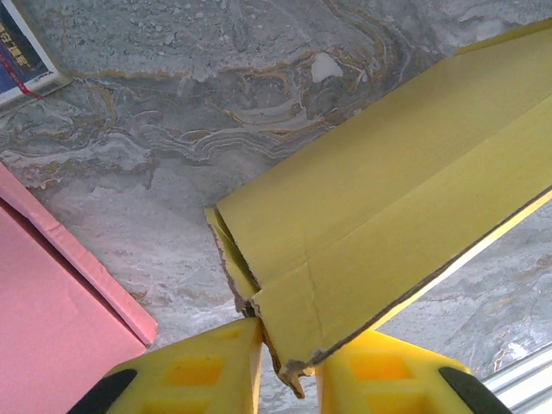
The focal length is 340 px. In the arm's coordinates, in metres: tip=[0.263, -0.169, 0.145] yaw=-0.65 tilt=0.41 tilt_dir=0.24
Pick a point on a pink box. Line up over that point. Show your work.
Pink box: at (52, 320)
Spot straight below the gripper: (285, 334)
Error right in the image: about -0.097 m
Error up in the image: about -0.032 m, ignoring height (the point only appears above the landing spot because of the viewpoint)
Image right, in the arm's axes = (cos(yaw), sin(yaw)) = (cos(-0.65), sin(-0.65)) = (0.796, -0.605)
Image up, in the arm's axes = (-sin(yaw), cos(yaw)) = (0.605, 0.796)
Move = error right * image right + error up * image up = -0.097 * (0.796, -0.605) + (-0.032) * (0.605, 0.796) = (-0.097, 0.033) m
Target = tip + move = (0.263, -0.169) + (-0.097, 0.033) = (0.166, -0.136) m
Length of the move = sqrt((-0.097)^2 + 0.033^2) = 0.102 m
Lined up before the move (within 0.02 m)? 0.102 >= 0.02, so no
